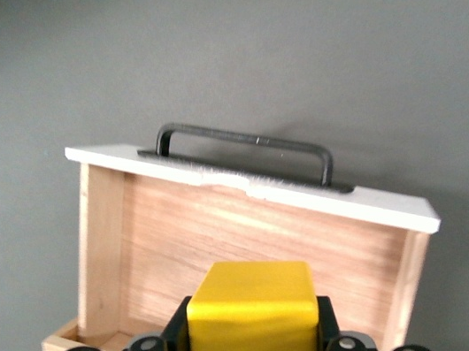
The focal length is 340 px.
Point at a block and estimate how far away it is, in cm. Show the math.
Pixel: (253, 311)
Opposite edges: (189, 335), (316, 335)
Apparent size = 316 - 189 = 127 px
Real size ≈ 4.6 cm
Depth = focal length × real size / apparent size = 340 × 4.6 / 127 = 12.3 cm
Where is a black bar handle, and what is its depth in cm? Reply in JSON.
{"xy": [202, 132], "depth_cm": 30.3}
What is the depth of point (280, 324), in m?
0.124
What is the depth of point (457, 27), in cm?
34.2
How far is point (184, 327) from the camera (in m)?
0.133
